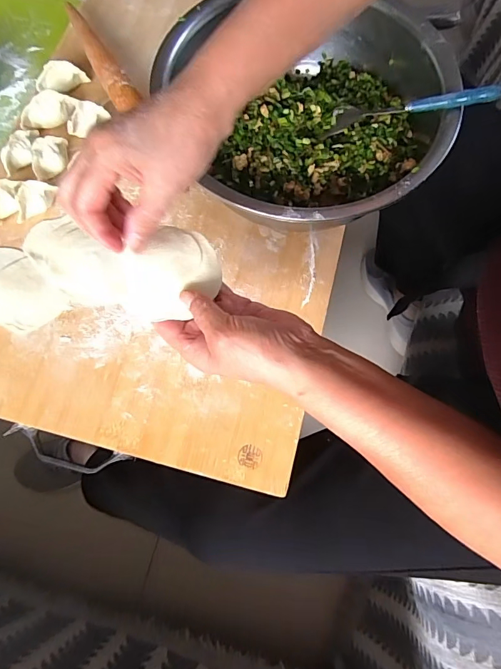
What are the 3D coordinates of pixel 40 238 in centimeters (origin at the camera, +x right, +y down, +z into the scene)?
(-22.2, -10.5, 43.3)

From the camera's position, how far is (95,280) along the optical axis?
0.42 metres

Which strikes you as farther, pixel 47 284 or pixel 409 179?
pixel 47 284

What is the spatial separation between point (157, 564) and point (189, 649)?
0.570ft

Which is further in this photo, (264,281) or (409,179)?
(264,281)

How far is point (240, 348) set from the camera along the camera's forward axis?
0.28 metres

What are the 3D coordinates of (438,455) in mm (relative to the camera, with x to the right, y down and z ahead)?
(124, 77, 268)

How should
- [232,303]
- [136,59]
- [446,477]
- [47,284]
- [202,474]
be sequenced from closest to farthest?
[446,477] → [232,303] → [202,474] → [47,284] → [136,59]

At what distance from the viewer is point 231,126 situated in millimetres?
256

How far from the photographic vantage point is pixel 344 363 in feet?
0.96

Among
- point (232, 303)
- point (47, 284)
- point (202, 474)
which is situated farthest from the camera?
point (47, 284)

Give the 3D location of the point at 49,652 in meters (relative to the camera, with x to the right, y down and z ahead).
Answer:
(-0.246, 0.386, 0.535)

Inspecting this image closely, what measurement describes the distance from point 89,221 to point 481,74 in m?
1.00

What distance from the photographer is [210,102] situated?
24.0 cm

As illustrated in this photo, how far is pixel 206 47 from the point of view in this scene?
0.788 ft

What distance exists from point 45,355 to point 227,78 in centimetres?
30.6

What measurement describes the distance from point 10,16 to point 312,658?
3.286 feet

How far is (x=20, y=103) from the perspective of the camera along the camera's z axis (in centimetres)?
50.8

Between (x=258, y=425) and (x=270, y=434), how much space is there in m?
0.01

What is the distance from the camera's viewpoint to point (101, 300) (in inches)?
16.48

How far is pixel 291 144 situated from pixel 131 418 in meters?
0.30

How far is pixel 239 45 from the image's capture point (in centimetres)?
23.5

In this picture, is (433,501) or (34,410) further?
(34,410)
